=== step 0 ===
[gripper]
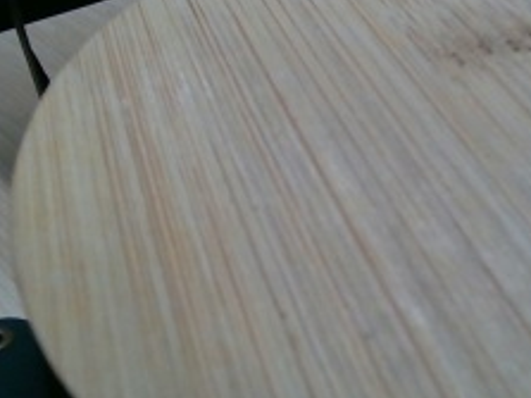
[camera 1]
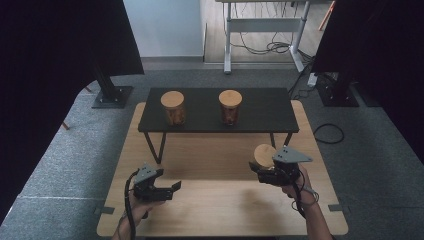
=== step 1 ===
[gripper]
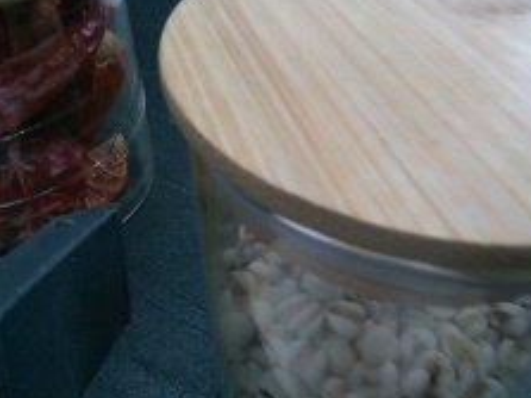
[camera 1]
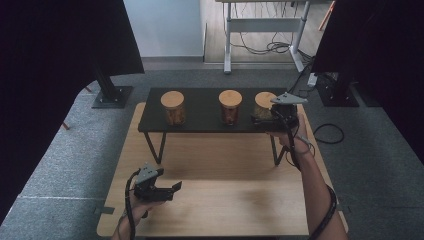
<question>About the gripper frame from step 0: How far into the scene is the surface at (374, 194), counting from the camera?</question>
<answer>It's 65 millimeters away.</answer>
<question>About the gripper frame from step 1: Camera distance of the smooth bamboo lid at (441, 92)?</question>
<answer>Somewhere near 55 millimeters.</answer>
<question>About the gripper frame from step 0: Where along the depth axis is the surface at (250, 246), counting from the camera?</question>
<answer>Its depth is about 63 millimeters.</answer>
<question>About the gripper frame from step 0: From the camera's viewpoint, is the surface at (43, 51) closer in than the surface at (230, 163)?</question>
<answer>no</answer>
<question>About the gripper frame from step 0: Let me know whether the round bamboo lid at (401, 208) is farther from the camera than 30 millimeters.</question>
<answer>yes</answer>
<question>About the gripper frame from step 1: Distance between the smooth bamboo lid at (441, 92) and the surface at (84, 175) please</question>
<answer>96 millimeters or so.</answer>
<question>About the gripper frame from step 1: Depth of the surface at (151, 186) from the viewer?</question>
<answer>Approximately 157 millimeters.</answer>
